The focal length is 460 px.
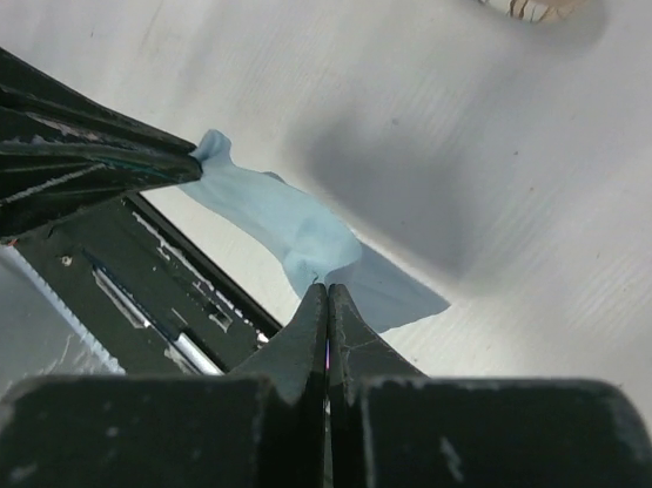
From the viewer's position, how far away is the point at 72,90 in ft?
0.50

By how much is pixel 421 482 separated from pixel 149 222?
0.36 metres

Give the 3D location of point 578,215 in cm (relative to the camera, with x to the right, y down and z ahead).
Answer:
(12.7, -1.4, 22.7)

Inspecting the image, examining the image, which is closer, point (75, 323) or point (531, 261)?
point (531, 261)

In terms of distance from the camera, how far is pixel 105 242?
0.37m

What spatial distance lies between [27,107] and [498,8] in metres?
0.18

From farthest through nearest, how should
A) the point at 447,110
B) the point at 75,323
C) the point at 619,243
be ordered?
the point at 75,323 → the point at 447,110 → the point at 619,243

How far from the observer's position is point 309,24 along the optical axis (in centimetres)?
28.5

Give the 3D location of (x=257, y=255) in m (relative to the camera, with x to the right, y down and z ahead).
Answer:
(-0.046, 0.008, 0.315)

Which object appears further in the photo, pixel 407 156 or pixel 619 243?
pixel 407 156

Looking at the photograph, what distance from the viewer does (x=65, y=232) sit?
15.42 inches

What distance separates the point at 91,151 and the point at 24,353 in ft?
1.22

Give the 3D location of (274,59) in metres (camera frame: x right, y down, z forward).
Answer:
(-0.034, -0.120, 0.298)

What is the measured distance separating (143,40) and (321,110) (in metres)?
0.16

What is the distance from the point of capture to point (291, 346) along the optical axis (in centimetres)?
9.2

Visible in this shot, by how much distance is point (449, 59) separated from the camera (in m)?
0.25

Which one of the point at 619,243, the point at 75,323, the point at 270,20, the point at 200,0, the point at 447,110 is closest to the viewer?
the point at 619,243

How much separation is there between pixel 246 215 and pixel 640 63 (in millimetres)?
197

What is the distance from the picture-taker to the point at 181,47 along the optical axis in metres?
0.33

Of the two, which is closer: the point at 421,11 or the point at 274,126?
the point at 421,11

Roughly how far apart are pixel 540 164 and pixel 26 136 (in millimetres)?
223

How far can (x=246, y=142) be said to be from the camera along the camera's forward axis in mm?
312

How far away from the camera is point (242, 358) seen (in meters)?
0.32
